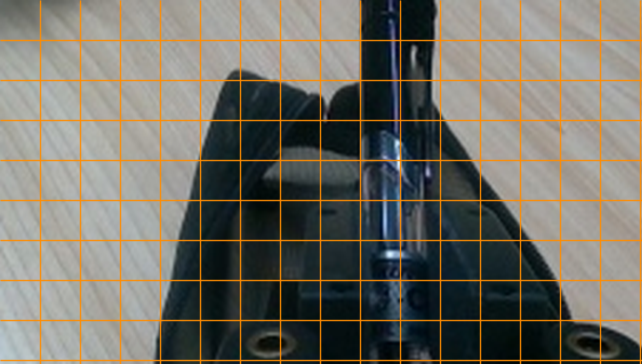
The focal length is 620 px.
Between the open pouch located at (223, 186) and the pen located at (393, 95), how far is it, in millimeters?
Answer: 50 millimetres
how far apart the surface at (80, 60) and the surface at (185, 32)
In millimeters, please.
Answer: 47 millimetres
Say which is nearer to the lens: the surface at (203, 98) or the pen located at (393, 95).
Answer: The pen located at (393, 95)
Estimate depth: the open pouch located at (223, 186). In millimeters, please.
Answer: 155 millimetres
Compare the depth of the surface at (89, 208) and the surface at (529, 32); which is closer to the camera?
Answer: The surface at (89, 208)
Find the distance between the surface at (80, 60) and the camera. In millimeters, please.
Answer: 266 millimetres
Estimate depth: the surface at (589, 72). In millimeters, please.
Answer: 303 millimetres
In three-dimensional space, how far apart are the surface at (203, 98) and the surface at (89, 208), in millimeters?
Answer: 67 millimetres
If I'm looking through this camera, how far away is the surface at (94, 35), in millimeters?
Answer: 275 millimetres
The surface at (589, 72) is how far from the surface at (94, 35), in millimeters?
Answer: 232 millimetres
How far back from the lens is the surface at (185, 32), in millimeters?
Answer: 283 millimetres
